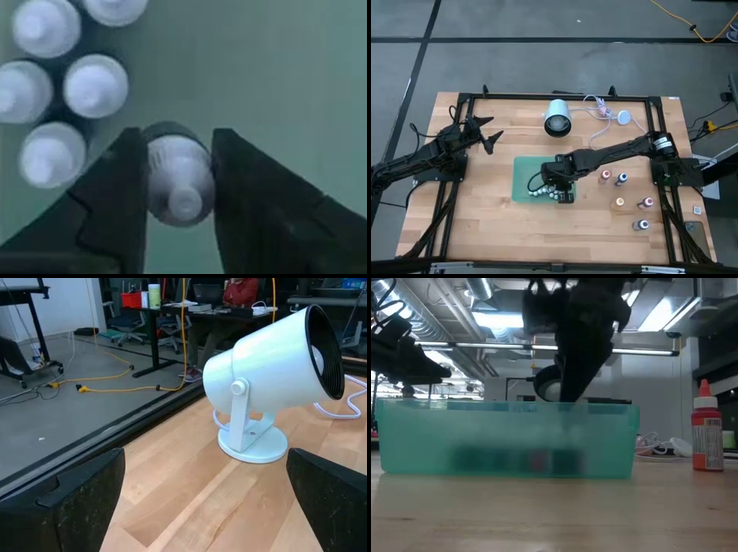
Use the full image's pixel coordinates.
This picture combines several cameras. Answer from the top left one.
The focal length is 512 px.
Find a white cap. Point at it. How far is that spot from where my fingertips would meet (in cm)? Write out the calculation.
Where the fingertips would meet: pixel (172, 169), depth ~ 10.9 cm
White cap: pixel (173, 147), depth ~ 10.0 cm
Forward = object depth - fingertip depth = 10.0 - 10.9 = -0.9 cm
Right of the fingertips ~ -0.1 cm
Down from the fingertips ~ -0.6 cm
Distance = sqrt(forward**2 + right**2 + down**2) = sqrt((-0.9)**2 + (-0.1)**2 + (-0.6)**2) = 1.1 cm
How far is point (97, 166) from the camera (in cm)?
8.6
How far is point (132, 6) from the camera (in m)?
0.136
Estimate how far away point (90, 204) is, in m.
0.072
